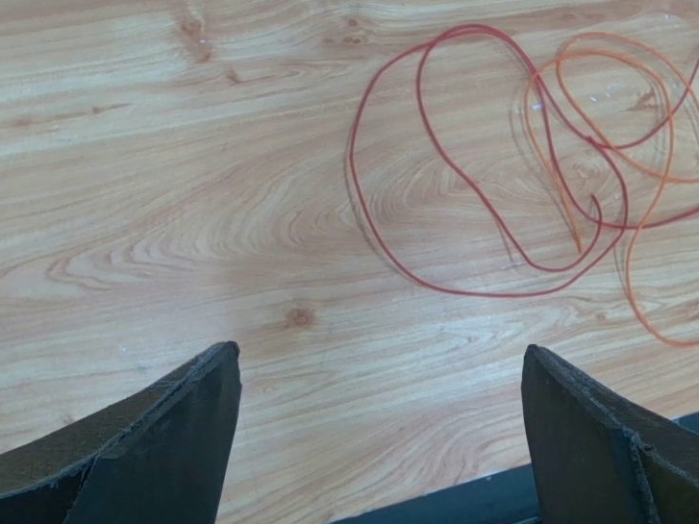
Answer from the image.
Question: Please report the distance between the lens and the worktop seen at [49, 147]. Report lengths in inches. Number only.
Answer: 13.6

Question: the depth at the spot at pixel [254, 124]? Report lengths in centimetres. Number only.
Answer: 36.2

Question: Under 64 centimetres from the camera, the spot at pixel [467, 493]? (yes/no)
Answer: Yes.

